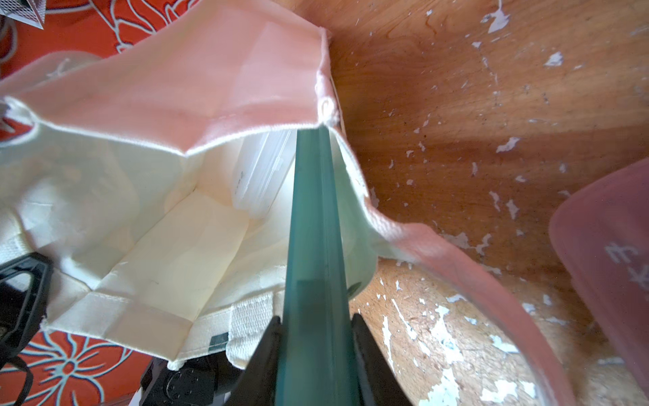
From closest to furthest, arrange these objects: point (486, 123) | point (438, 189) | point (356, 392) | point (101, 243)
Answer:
point (356, 392) → point (486, 123) → point (438, 189) → point (101, 243)

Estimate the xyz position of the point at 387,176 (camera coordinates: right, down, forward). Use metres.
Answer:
(0.063, -0.018, 0.204)

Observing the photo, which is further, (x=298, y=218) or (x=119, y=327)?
(x=119, y=327)

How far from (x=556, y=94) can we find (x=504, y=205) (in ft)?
0.195

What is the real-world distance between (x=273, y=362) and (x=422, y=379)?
14.3cm

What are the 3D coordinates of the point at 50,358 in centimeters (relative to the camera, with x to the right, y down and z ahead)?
(-54.5, 30.7, 46.5)

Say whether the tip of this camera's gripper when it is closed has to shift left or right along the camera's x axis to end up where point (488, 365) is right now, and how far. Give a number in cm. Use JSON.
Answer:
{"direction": "right", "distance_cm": 10.0}

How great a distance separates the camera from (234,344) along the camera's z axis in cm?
18.7

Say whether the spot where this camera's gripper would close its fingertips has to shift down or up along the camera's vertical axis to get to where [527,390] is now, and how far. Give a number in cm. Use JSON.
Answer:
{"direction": "down", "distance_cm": 4.4}

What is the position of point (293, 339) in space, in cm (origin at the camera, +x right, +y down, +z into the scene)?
(-0.8, 4.6, 7.9)

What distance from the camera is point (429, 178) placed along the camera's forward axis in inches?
6.80

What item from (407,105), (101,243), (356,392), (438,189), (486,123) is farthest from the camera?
(101,243)

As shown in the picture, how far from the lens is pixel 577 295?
10.9cm

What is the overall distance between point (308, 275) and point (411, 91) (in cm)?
17.2

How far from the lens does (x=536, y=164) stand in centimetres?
12.5

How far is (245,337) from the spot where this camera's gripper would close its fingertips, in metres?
0.121

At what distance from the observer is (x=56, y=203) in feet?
0.611

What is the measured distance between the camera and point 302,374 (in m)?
0.071

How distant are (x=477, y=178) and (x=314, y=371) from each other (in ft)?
0.471

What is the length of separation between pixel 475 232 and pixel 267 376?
14.2cm

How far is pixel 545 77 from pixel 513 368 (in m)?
0.150

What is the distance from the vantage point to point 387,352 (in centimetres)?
18.6

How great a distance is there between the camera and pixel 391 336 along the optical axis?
185 millimetres

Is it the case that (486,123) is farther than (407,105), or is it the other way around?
(407,105)

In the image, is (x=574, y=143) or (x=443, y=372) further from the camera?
(x=443, y=372)

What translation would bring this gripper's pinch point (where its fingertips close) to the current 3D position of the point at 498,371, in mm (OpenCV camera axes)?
(102, 42, 34)

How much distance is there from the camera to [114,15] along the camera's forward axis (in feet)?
1.601
